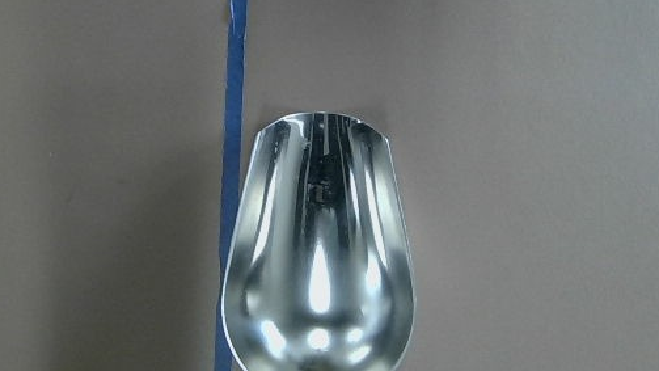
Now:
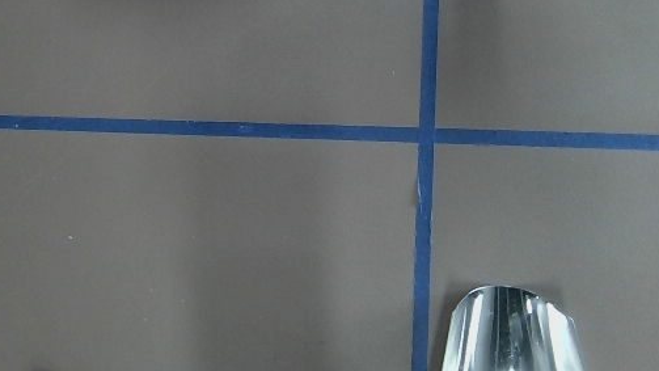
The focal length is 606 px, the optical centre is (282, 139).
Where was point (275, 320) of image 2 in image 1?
[67, 157]
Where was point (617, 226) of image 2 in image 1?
[448, 44]
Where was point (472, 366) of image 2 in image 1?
[277, 201]
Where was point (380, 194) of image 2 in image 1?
[187, 10]
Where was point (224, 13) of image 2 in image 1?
out of view
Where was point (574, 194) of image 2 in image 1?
[403, 9]
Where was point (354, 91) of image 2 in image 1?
out of view
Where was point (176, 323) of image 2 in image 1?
out of view
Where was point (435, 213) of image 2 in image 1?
[249, 31]
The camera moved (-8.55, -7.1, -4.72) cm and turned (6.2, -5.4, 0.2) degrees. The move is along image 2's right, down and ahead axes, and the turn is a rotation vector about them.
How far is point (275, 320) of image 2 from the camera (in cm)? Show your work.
Match in image 1: (67, 157)
Lens distortion: small
With the camera's turn undone = (67, 157) rotated by (-6.2, 5.4, -0.2) degrees = (128, 222)
Parallax in x = 128 − 275 = -147 px
Pixels from centre = 128 − 282 = -154 px
Depth = (focal length × move right − pixels from centre × move ahead) ÷ parallax = (606 × (-8.55) − (-154) × (-4.72)) ÷ (-147) = (-5181.3 − 726.88) ÷ (-147) = -5908.18 ÷ (-147) = 40.2 cm
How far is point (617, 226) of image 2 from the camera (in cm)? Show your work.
Match in image 1: (448, 44)
Lens distortion: small
With the camera's turn undone = (448, 44) rotated by (-6.2, 5.4, -0.2) degrees = (509, 108)
Parallax in y = 108 − 226 = -118 px
Pixels from centre = 108 − 139 = -31 px
Depth = (focal length × move down − pixels from centre × move ahead) ÷ parallax = (606 × (-7.1) − (-31) × (-4.72)) ÷ (-118) = (-4302.6 − 146.32) ÷ (-118) = -4448.92 ÷ (-118) = 37.7 cm
